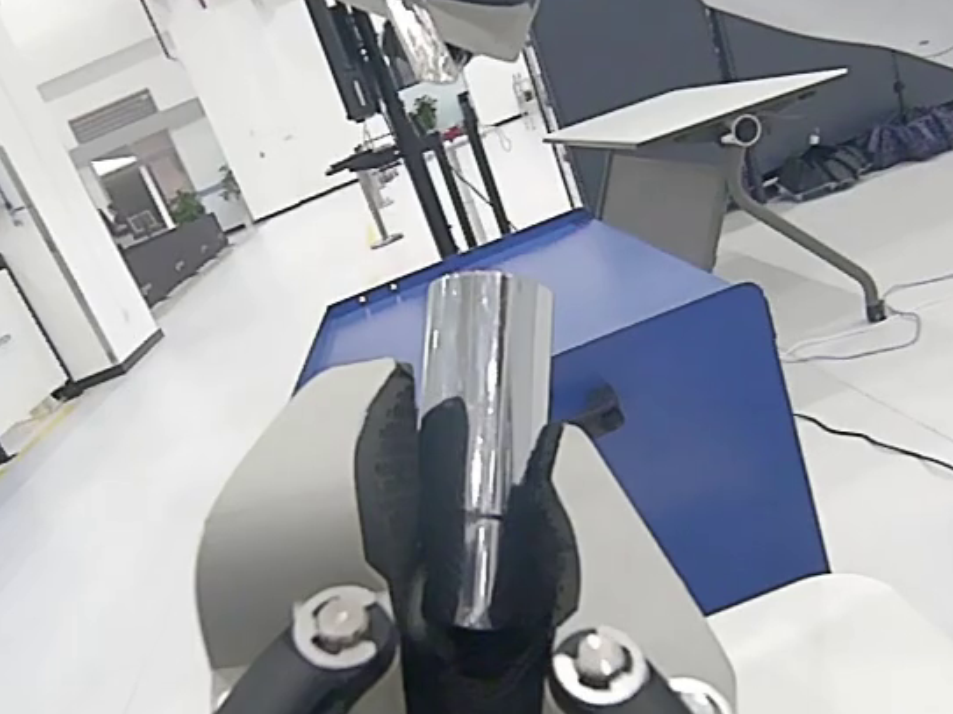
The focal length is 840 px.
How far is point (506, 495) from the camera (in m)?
0.118
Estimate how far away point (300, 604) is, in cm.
10.0
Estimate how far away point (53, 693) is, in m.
2.247
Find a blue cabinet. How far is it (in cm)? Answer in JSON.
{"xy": [634, 386], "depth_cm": 64.1}
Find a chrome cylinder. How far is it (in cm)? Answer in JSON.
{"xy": [481, 435], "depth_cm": 12.0}
